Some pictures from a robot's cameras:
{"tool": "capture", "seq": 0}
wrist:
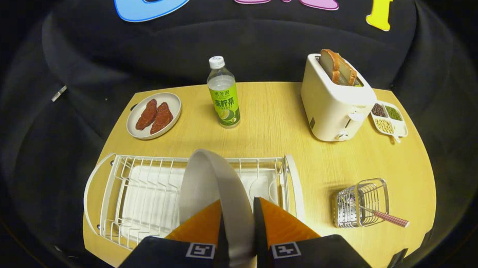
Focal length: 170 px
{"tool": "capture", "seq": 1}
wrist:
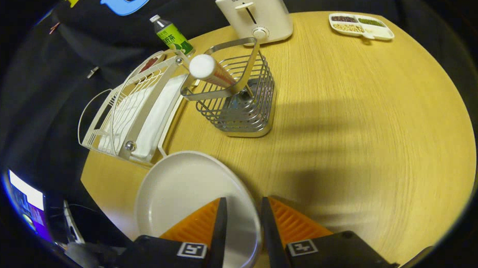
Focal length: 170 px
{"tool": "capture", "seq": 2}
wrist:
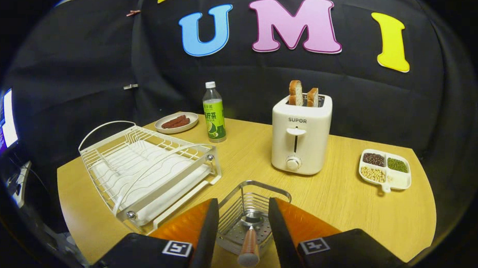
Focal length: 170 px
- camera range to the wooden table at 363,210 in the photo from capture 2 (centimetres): 21.8
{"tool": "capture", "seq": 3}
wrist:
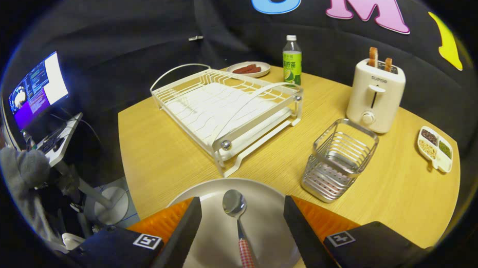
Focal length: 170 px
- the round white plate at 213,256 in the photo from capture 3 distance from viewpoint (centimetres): 16.1
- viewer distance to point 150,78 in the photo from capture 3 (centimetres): 95.7
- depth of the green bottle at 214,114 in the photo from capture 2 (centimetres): 50.3
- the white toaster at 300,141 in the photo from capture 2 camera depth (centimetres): 31.2
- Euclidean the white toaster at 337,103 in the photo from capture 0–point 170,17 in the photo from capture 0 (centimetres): 55.6
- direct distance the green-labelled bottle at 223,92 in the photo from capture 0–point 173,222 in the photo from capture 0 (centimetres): 33.6
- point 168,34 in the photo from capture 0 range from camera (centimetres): 43.8
